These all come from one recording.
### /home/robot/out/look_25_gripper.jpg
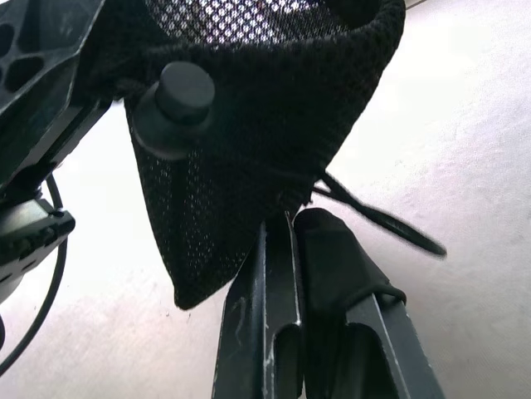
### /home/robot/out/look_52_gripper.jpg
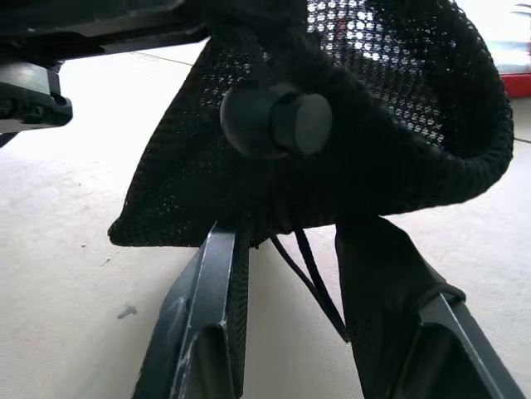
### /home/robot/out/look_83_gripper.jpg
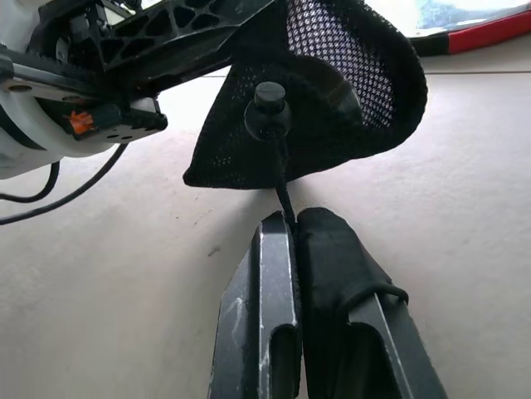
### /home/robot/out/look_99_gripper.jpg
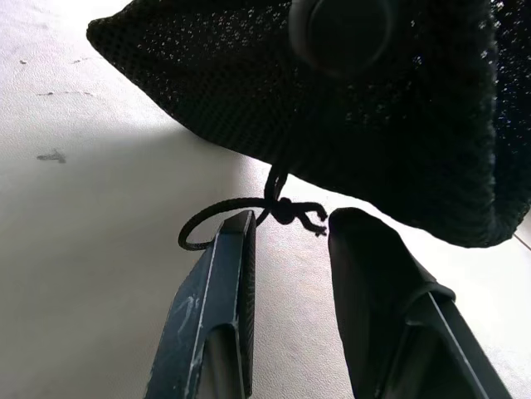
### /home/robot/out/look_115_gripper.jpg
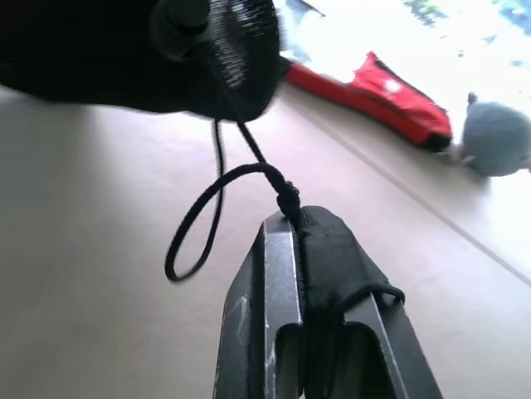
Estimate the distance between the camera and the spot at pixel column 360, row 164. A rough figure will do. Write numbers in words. thirty centimetres
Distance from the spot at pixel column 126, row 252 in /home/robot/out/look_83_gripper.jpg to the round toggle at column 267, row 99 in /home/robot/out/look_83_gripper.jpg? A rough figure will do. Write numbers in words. fifteen centimetres
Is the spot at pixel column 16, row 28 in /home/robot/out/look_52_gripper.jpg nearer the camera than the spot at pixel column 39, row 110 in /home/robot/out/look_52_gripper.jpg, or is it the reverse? the spot at pixel column 16, row 28 in /home/robot/out/look_52_gripper.jpg
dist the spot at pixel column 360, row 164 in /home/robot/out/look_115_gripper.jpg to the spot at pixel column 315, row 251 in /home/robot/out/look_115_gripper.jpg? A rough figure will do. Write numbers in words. twenty-five centimetres
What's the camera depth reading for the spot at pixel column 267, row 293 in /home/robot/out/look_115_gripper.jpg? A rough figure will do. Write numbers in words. six centimetres
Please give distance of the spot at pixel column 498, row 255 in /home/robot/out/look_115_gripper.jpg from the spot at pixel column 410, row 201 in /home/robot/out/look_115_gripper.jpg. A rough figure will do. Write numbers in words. ten centimetres
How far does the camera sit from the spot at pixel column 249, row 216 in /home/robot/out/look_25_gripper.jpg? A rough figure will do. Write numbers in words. ten centimetres
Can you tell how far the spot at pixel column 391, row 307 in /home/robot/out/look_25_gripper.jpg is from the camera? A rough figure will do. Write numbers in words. six centimetres
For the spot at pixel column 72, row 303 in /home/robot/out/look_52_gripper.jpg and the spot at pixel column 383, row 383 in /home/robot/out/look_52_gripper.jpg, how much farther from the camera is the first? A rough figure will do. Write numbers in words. seven centimetres
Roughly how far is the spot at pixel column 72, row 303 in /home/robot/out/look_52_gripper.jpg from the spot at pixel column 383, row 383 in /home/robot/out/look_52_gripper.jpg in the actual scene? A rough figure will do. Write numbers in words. thirteen centimetres
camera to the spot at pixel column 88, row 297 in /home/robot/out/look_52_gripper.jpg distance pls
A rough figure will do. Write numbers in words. fourteen centimetres
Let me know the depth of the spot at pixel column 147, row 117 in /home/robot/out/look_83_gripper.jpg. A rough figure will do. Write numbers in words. fourteen centimetres
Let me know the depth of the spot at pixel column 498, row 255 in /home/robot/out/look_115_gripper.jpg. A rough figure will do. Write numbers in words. thirty centimetres
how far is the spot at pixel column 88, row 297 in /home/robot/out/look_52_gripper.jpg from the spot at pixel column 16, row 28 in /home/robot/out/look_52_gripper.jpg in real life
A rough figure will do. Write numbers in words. eleven centimetres
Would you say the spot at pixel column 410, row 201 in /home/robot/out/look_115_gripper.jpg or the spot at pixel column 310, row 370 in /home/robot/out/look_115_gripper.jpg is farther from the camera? the spot at pixel column 410, row 201 in /home/robot/out/look_115_gripper.jpg
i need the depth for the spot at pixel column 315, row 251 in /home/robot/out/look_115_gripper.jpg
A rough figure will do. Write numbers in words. seven centimetres
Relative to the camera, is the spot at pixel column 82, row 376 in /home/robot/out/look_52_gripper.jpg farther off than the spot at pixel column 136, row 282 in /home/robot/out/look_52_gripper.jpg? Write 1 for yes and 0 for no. 0
